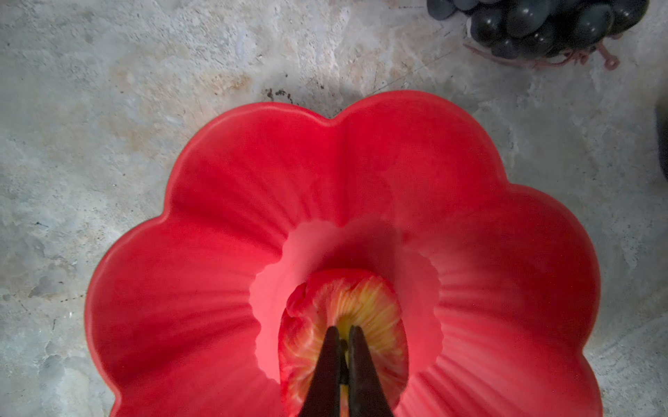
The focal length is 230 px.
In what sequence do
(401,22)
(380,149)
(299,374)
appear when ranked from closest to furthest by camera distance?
(299,374) < (380,149) < (401,22)

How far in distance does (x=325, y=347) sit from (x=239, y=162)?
0.089m

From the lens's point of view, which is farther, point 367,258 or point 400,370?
point 367,258

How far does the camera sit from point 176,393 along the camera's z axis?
0.133 meters

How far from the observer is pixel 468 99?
15.7 centimetres

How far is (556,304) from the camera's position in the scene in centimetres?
12.2

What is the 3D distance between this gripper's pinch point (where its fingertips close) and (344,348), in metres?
0.004

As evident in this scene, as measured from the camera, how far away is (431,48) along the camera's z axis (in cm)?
15.4

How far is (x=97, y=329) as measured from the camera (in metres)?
0.112

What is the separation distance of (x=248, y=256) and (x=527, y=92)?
8.26 inches

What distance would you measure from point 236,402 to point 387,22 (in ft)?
0.826

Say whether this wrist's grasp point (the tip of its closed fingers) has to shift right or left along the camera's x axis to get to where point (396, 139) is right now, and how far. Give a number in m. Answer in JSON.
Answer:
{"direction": "right", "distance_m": 0.027}

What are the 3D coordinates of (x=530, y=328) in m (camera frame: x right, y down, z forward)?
(0.103, 0.064, 0.130)

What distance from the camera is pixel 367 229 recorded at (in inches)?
6.26

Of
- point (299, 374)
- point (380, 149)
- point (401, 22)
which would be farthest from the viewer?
point (401, 22)

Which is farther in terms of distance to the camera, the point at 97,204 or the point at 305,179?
the point at 97,204

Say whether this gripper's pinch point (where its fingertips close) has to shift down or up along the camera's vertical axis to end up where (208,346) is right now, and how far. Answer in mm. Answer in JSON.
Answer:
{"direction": "down", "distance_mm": 32}

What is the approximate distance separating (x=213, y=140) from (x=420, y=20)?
5.75 inches

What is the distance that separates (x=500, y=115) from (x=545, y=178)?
5.1 centimetres

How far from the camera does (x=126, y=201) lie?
0.158 metres

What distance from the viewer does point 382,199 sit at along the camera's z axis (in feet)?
0.483

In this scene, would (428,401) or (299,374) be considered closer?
(299,374)

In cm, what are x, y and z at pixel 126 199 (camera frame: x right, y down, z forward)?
(-14.7, -0.4, 15.8)

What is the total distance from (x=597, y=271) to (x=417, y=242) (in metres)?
0.085

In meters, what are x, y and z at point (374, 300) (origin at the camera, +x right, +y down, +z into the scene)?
(0.014, 0.040, 0.105)

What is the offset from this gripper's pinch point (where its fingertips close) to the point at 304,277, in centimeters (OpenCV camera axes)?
(-2.5, -0.4, 6.6)

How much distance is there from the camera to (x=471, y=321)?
0.500 ft
